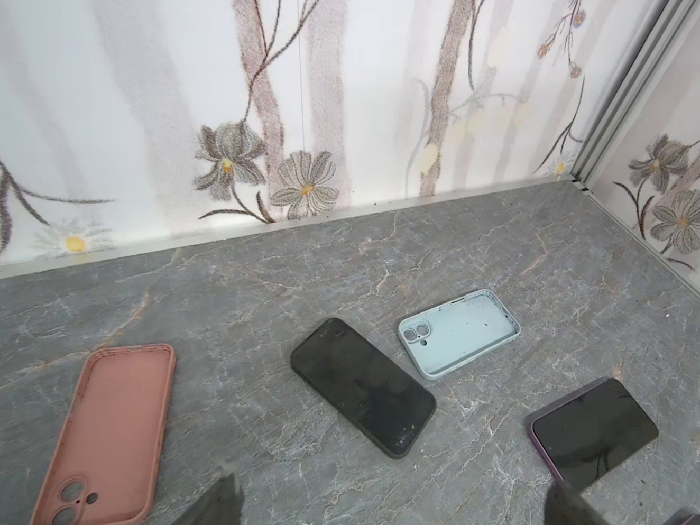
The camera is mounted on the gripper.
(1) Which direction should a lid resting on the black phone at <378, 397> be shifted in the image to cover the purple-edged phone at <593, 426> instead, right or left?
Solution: Right
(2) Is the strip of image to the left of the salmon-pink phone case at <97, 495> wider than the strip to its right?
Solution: No
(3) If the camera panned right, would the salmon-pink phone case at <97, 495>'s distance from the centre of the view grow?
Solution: Yes
